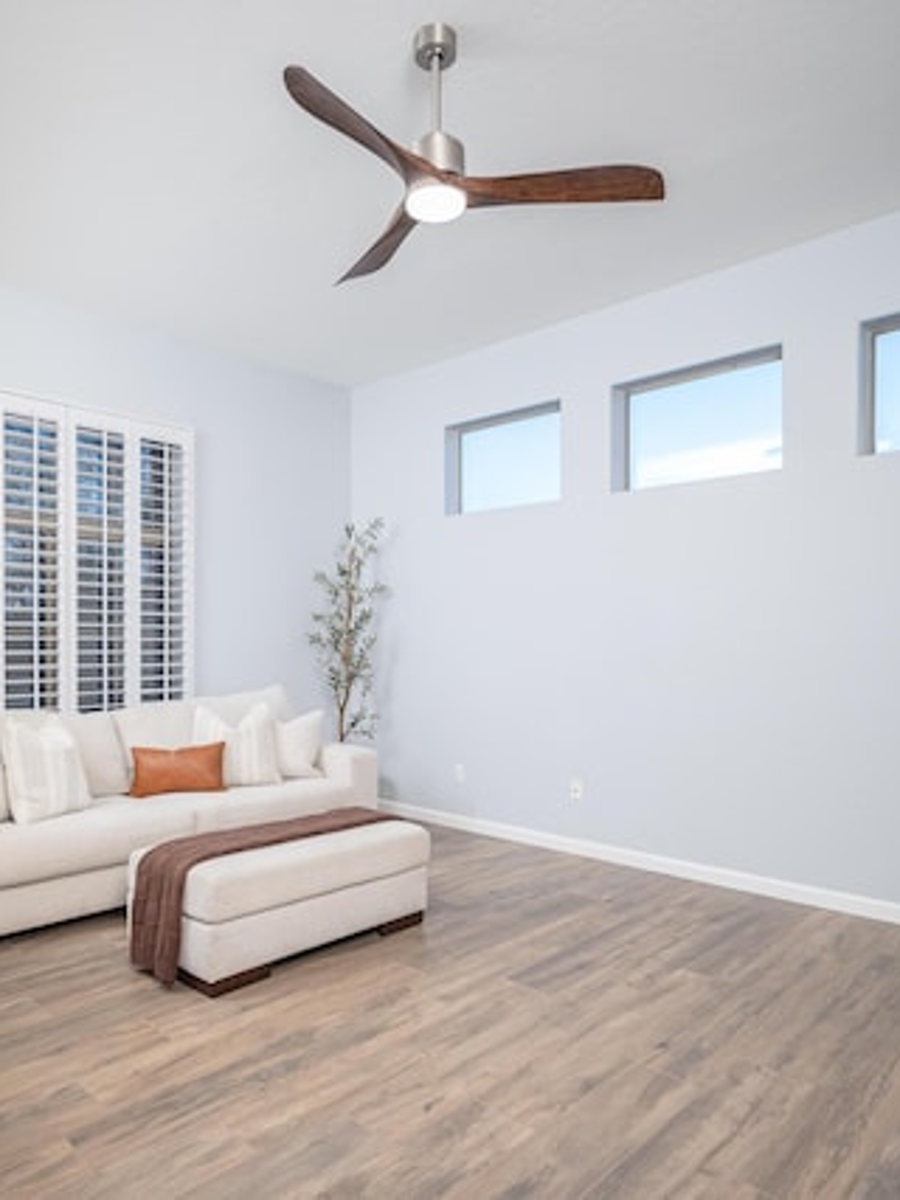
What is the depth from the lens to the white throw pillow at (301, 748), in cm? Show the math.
Opposite edges: (302, 713), (302, 778)
Physical span across the view ~ 36.2 cm
Span in pixels = 778 - 713 = 65 px
Focal length ~ 830 px
Distance from the camera = focal length * physical span / span in pixels = 830 * 36.2 / 65 = 462.2 cm
